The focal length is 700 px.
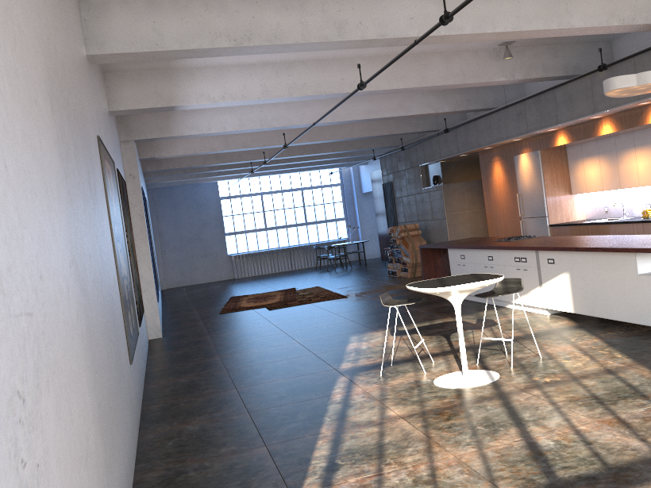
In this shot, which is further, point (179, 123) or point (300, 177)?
point (300, 177)

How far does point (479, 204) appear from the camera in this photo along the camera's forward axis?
1645cm

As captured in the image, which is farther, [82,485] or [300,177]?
[300,177]

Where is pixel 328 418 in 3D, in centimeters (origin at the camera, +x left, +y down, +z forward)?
(-3, 148, 596)

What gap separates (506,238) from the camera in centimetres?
1174

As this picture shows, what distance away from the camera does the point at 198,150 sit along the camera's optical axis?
608 inches

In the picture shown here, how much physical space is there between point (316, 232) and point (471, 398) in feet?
68.4

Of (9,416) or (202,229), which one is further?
(202,229)

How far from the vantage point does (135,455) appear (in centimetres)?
568

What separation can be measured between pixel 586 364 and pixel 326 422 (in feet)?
8.32

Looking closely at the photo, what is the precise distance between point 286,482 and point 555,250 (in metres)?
5.27

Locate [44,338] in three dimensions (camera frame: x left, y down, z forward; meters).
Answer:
(0.94, 0.32, 2.43)

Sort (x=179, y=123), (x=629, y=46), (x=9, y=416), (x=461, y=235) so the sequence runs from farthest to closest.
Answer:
(x=461, y=235)
(x=179, y=123)
(x=629, y=46)
(x=9, y=416)

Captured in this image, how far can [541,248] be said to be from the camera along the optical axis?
8949mm

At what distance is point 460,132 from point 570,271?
272 inches

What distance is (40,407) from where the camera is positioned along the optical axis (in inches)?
86.5

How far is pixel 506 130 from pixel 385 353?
247 inches

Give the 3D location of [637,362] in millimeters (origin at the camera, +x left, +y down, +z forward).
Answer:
(-2865, 1086, 6276)

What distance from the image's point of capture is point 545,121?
11563 millimetres

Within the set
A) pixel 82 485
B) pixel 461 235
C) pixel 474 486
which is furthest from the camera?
pixel 461 235

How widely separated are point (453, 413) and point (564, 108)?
702 centimetres

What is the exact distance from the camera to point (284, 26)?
7063 millimetres

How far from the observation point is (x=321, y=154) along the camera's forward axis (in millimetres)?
19189
